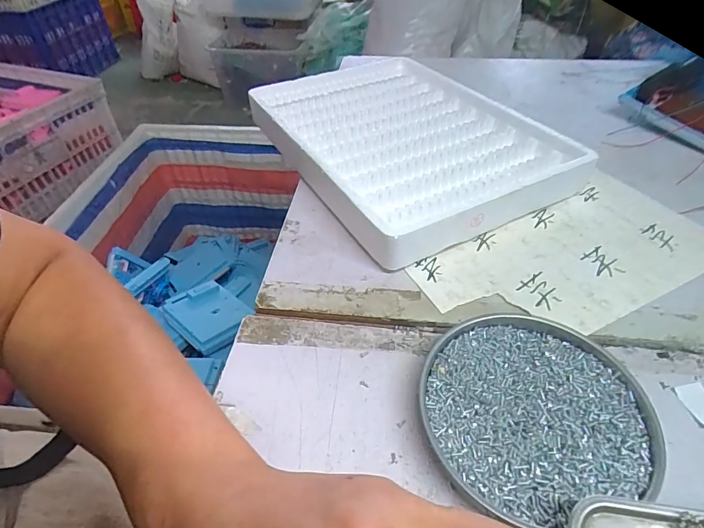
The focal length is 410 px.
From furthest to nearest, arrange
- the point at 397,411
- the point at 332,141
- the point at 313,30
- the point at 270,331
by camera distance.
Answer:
the point at 313,30 → the point at 332,141 → the point at 270,331 → the point at 397,411

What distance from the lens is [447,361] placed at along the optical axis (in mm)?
279

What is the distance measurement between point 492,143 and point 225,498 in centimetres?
41.4

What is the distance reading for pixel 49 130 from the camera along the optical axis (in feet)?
4.345

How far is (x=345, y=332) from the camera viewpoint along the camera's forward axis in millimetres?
321

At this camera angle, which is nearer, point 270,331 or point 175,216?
point 270,331

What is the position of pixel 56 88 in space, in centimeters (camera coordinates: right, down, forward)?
(-109.3, -64.8, 151.0)

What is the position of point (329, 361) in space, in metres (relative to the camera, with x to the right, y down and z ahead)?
(-0.017, 0.072, 0.302)

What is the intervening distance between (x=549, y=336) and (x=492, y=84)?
0.507 metres

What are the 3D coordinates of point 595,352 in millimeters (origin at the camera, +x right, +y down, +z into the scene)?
(165, 60, 277)

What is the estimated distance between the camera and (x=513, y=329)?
0.298 metres

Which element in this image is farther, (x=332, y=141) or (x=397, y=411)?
(x=332, y=141)

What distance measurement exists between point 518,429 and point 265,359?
0.585ft

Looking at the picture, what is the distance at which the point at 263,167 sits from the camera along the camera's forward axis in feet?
3.740

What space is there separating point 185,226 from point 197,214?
2.61 inches

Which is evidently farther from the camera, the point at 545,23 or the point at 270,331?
the point at 545,23

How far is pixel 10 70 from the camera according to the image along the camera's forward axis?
1.565 meters

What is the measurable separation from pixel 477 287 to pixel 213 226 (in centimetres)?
112.8

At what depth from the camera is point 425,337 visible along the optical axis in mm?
314

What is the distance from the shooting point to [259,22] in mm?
1980

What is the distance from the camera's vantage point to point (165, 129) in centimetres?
111.0

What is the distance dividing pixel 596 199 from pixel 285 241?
0.318 metres

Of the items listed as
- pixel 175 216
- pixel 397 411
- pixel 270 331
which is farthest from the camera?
pixel 175 216
